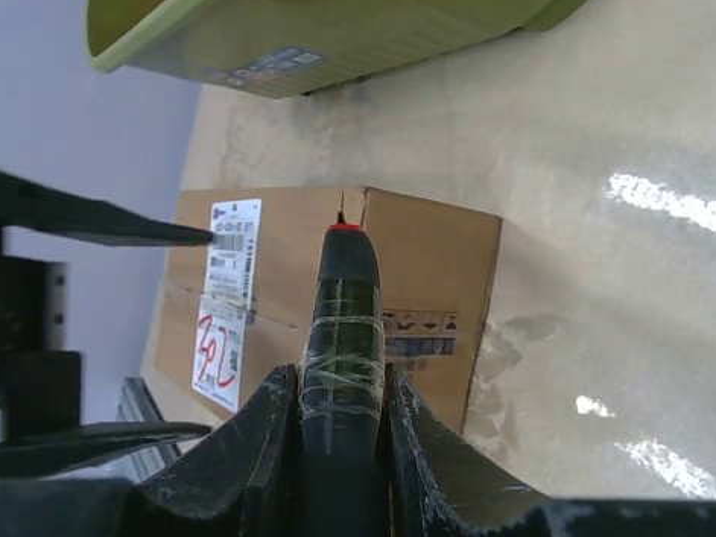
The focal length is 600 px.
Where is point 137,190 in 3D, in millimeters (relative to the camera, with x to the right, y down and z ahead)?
(-277, -97, 752)

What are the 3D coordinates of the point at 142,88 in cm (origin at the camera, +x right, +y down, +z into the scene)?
(-25.6, -21.1, 71.4)

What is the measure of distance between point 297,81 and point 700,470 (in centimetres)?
34.4

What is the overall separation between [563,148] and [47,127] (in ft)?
1.959

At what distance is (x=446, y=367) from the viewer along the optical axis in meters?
0.314

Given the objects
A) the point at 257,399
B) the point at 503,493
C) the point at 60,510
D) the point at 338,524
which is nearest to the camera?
the point at 60,510

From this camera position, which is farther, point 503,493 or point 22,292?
point 22,292

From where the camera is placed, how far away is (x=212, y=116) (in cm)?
69.3

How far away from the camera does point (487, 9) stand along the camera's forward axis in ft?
0.943

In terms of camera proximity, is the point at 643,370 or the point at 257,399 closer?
the point at 257,399

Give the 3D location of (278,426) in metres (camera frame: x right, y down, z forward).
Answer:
(-0.014, 0.027, 0.100)

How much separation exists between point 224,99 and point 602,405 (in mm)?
540

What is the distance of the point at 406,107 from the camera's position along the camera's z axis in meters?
0.406

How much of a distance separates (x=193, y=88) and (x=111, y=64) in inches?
14.01

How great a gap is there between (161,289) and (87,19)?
1.325 feet

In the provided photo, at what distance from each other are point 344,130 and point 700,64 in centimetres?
26.2

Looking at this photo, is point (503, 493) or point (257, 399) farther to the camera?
point (257, 399)

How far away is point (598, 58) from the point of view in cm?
29.3

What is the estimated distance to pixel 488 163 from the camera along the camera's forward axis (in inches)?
13.39

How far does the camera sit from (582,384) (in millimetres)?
276

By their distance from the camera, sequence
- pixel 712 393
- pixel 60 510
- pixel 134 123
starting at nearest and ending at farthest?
pixel 60 510, pixel 712 393, pixel 134 123

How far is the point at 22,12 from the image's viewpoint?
0.629 m

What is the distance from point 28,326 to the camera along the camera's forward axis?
0.288 metres
